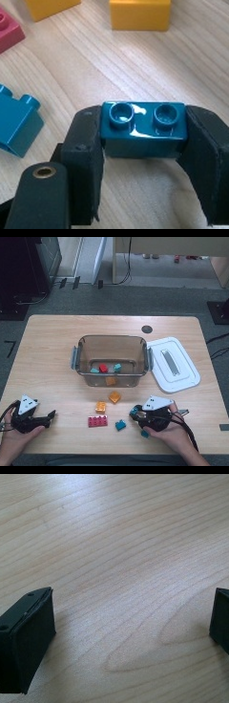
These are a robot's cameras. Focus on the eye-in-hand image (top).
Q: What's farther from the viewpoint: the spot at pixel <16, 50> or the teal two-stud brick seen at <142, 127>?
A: spot at pixel <16, 50>
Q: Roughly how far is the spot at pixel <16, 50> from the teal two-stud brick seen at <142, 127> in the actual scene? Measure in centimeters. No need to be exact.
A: 10
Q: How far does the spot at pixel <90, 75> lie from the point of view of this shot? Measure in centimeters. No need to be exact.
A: 14
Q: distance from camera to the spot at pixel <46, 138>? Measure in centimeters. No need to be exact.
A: 12
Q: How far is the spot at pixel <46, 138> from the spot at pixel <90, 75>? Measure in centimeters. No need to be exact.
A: 4
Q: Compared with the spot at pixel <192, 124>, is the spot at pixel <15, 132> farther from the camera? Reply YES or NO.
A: YES
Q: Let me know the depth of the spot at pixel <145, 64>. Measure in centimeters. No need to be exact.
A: 14
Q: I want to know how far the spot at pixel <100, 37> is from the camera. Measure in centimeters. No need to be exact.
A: 15
